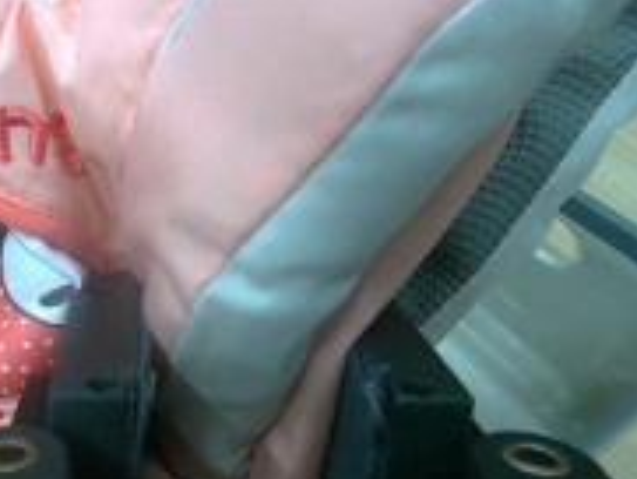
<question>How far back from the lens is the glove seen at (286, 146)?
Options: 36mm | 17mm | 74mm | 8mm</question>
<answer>74mm</answer>
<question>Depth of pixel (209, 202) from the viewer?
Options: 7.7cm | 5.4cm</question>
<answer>7.7cm</answer>
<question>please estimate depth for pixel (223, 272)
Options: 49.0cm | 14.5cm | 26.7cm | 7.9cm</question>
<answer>7.9cm</answer>
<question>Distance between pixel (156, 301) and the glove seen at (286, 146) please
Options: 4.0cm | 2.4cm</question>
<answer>2.4cm</answer>
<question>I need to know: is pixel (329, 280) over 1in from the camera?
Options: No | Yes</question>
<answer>Yes</answer>
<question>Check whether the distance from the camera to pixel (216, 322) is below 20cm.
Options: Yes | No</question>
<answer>Yes</answer>
